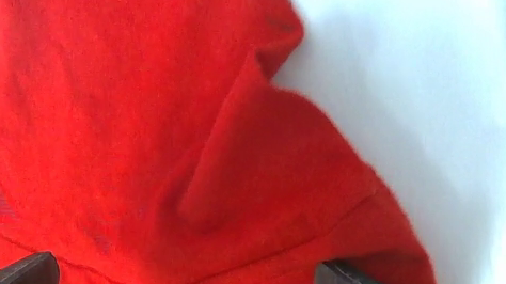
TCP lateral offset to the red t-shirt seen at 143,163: 1.9 cm to the left
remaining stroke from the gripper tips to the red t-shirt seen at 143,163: 4.7 cm
